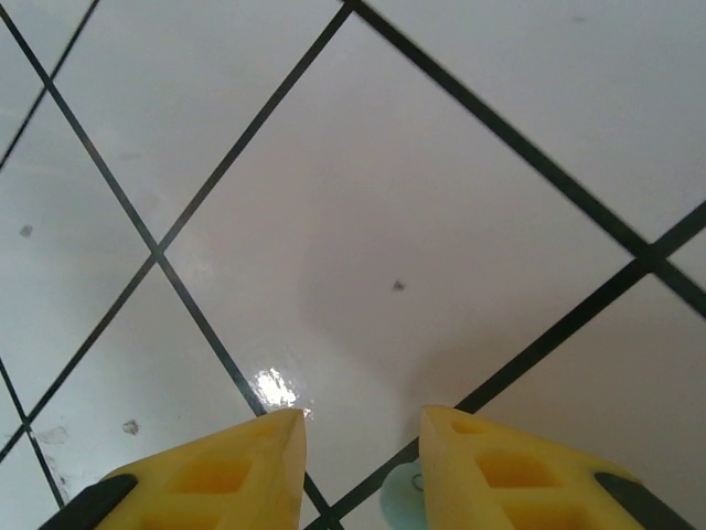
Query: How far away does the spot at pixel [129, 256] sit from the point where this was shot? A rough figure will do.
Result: It's 0.15m away.
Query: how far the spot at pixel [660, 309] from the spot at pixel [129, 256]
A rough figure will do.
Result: It's about 0.16m.
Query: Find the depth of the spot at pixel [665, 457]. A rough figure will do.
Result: Roughly 0.09m from the viewpoint.
